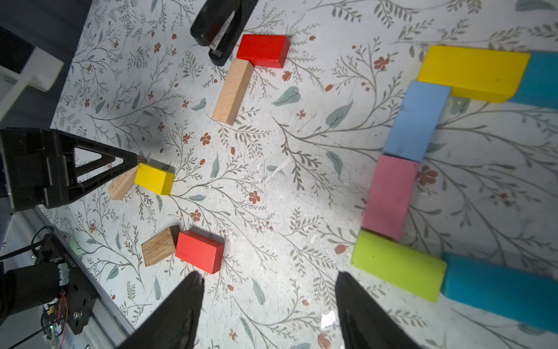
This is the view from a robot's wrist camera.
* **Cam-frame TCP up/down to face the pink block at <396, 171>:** Up.
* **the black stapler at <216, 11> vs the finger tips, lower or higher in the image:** Higher.
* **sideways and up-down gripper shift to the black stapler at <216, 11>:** Left 65 millimetres and up 141 millimetres.
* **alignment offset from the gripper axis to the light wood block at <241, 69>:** Left 38 millimetres and up 85 millimetres.
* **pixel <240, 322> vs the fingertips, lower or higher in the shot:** Lower.
